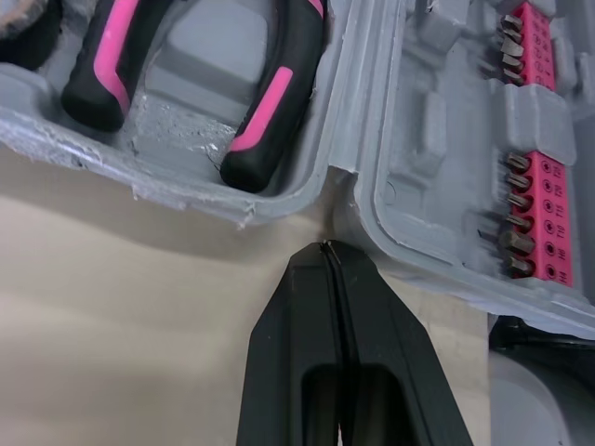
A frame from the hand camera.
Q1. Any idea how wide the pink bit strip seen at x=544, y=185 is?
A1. To grasp the pink bit strip seen at x=544, y=185, the gripper must open about 22 mm.

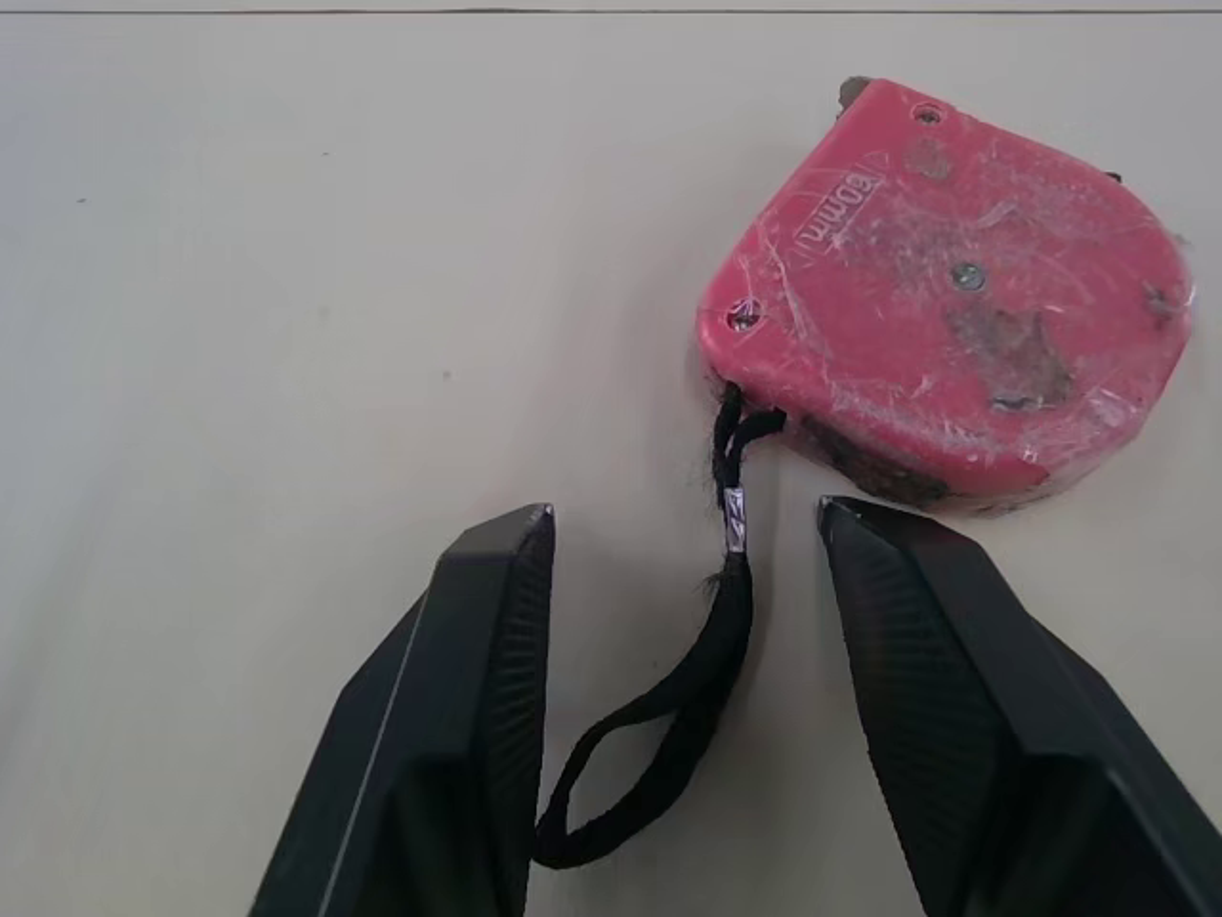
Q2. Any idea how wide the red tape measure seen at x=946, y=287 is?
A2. To grasp the red tape measure seen at x=946, y=287, the gripper must open about 56 mm.

